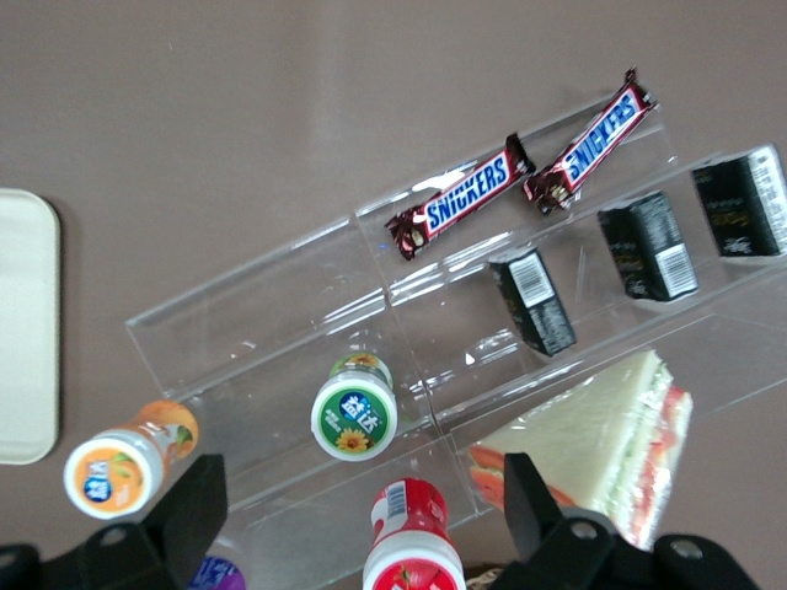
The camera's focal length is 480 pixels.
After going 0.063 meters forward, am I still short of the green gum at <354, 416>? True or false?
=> True.
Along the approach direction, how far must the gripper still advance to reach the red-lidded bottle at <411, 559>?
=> 82 millimeters.
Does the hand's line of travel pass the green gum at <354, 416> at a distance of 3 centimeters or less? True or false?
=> False.
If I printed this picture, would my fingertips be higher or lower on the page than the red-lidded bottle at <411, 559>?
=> Higher.
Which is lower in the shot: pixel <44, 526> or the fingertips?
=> Pixel <44, 526>.
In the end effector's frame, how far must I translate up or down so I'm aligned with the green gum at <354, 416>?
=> Down: 42 millimeters.
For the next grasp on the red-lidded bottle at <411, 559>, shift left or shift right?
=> Right.
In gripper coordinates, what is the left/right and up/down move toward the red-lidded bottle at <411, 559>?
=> Right: 16 millimeters / down: 98 millimeters.
